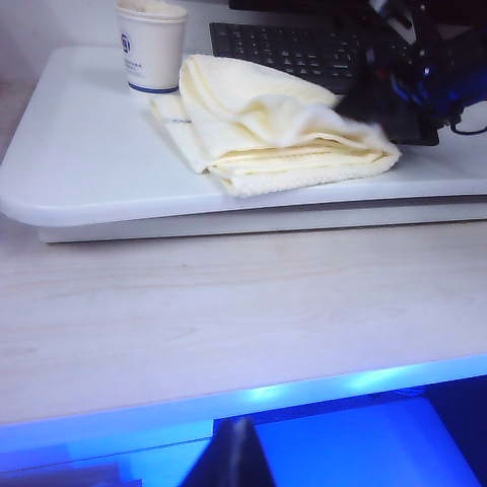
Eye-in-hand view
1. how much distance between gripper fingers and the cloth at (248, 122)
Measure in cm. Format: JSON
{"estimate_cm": 31.1}
